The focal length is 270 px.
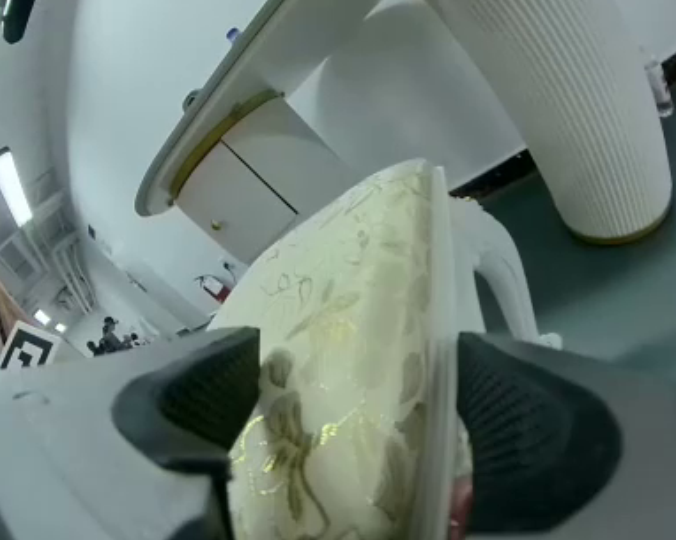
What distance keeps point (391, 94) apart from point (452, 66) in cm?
15.7

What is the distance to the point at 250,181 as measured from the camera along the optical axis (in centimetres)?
55.3

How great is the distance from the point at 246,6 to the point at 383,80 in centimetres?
40.1

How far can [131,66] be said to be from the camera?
609mm

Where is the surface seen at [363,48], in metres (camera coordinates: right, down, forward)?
(0.054, -0.487, 0.457)

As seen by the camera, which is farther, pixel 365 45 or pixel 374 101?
pixel 374 101

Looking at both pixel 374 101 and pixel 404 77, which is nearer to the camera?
pixel 404 77

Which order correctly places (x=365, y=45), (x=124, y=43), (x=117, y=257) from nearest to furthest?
(x=365, y=45) → (x=124, y=43) → (x=117, y=257)

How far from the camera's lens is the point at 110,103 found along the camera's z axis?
2.451 feet

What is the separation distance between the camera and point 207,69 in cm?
58.3

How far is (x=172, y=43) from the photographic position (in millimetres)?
532

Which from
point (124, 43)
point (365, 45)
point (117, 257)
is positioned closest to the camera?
point (365, 45)

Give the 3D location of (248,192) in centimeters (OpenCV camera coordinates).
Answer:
(-20.5, -16.9, 56.9)

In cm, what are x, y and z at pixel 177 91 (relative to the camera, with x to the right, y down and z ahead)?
(-53.2, -53.8, 65.4)

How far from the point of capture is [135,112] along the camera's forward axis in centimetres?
75.5

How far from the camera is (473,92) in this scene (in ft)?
1.547

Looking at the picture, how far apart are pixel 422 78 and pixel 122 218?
1.736 m

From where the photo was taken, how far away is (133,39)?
53.4 centimetres

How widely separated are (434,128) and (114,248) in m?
2.287

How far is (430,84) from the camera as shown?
0.483 metres

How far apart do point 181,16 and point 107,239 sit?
183.8 cm

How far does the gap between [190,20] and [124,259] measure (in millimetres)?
1915
